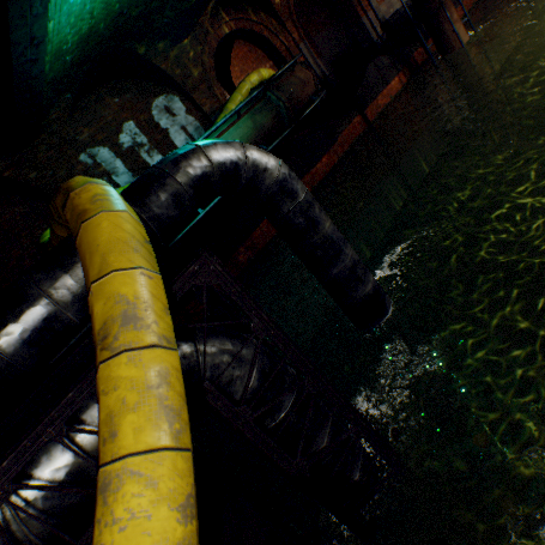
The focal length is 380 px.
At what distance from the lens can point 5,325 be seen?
292cm

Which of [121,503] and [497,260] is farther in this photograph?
[497,260]

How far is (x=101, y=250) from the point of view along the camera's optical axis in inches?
86.9

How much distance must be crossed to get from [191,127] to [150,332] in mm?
11137

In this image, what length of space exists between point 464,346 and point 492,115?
9.27m

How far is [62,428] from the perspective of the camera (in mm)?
2151

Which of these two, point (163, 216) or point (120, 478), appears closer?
point (120, 478)

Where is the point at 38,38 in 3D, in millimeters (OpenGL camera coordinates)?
(-3114, 3123, -4917)

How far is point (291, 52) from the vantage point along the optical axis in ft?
45.2

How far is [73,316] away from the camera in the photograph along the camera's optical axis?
3.22 meters

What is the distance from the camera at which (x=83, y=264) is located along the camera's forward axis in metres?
2.31

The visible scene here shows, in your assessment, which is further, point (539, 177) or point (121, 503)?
point (539, 177)

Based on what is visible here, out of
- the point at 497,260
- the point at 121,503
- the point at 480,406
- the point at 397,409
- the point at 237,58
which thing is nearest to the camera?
the point at 121,503

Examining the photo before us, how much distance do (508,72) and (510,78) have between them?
58 cm

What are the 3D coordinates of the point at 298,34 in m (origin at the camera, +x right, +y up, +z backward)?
(0.98, 8.94, -13.80)

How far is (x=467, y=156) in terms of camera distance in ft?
47.4

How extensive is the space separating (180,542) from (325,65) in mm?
16216

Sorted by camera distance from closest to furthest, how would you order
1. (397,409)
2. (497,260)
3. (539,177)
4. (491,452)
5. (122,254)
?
(122,254) < (491,452) < (397,409) < (497,260) < (539,177)

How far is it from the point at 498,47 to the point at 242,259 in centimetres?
1716

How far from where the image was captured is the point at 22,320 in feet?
9.74

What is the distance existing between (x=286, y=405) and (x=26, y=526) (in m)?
1.72

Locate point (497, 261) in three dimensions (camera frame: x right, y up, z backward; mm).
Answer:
(6021, 324, -10270)

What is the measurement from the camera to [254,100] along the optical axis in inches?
335
